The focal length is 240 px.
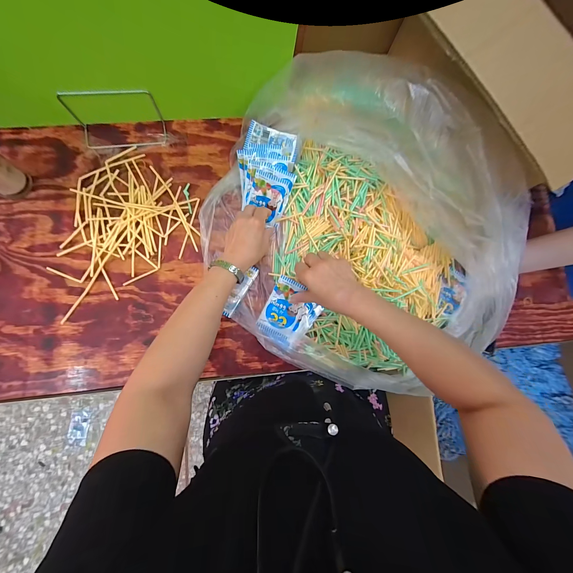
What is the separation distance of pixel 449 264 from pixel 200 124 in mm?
595

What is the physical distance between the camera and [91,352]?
42.9 cm

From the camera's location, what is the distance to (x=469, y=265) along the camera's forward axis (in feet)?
1.52

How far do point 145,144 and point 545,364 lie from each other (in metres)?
1.24

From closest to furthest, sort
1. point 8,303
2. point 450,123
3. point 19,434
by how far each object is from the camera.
point 450,123 → point 8,303 → point 19,434

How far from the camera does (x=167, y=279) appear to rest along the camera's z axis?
1.502 ft

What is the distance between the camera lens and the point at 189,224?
472 millimetres

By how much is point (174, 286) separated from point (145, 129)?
327 mm

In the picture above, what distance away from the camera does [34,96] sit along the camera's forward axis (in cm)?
57.7

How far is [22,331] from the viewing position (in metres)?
0.42

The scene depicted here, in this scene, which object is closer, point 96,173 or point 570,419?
point 96,173

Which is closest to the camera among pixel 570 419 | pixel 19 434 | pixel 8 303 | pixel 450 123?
pixel 450 123

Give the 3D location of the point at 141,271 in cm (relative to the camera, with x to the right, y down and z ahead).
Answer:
(-27.1, -2.8, 45.4)

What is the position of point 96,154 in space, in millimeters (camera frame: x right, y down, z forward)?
(-369, -258, 474)

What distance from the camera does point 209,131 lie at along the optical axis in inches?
20.13

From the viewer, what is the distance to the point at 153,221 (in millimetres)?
461

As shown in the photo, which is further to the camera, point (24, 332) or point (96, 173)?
point (96, 173)

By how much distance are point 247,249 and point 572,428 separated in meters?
1.04

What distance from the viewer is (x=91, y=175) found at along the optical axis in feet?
1.50

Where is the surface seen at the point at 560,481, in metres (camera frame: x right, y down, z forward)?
(0.247, 0.175, 0.219)

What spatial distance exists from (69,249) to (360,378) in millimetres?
576

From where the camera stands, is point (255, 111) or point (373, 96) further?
point (255, 111)

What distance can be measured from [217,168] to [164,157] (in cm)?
10.7
